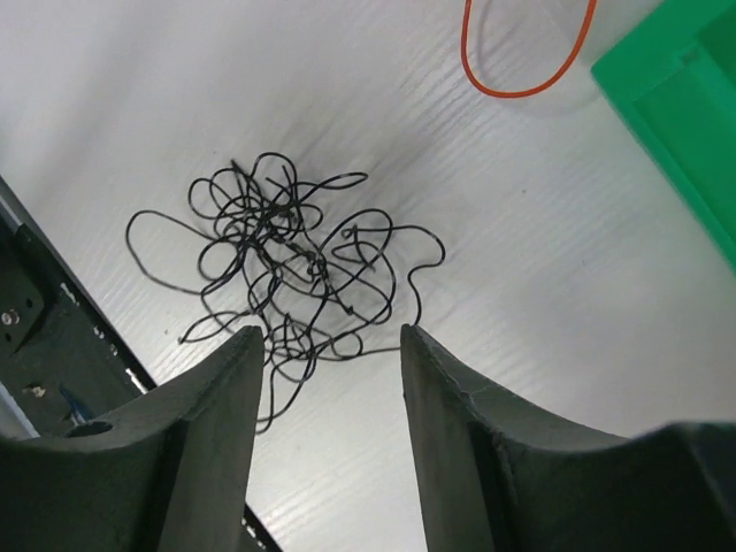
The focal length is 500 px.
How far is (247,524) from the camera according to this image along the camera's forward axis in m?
0.288

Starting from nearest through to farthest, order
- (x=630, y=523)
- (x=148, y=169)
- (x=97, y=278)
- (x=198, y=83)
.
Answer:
1. (x=630, y=523)
2. (x=198, y=83)
3. (x=148, y=169)
4. (x=97, y=278)

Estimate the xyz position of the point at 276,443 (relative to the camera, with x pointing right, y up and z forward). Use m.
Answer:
(-0.050, -0.091, 0.265)

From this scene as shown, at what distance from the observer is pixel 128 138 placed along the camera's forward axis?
25.4 centimetres

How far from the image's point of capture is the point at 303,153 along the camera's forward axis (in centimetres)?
22.0

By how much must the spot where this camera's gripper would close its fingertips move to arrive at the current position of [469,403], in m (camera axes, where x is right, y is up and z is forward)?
(0.029, -0.005, -0.061)

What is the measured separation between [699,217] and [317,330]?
6.13 inches

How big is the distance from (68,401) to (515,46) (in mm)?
330

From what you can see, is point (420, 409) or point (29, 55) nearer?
point (420, 409)

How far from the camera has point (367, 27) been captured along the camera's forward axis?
0.649ft

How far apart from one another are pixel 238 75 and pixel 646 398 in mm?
216

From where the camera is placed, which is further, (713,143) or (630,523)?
(713,143)

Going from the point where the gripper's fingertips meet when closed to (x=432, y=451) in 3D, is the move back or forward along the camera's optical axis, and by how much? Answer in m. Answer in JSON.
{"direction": "back", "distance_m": 0.048}

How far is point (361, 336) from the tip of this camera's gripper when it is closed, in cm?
8.3

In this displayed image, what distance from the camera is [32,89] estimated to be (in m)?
0.271

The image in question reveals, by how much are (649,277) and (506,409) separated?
0.417 ft

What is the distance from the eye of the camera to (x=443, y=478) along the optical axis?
0.092 m

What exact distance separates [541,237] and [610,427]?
0.080 meters

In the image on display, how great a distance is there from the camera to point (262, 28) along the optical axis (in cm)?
21.3

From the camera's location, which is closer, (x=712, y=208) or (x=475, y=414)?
(x=475, y=414)

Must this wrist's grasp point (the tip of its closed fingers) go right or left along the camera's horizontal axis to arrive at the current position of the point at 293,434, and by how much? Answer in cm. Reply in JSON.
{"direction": "left", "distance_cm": 2.8}

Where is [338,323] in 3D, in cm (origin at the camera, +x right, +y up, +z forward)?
(-1.4, -2.2, 23.4)

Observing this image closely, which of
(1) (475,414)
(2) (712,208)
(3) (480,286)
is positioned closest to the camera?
(1) (475,414)

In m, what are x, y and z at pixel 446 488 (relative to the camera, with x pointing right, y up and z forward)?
(0.014, -0.038, 0.089)

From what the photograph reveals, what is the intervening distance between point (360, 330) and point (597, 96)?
132 mm

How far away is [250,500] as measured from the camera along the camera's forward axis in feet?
0.931

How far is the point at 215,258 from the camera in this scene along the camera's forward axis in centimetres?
25.1
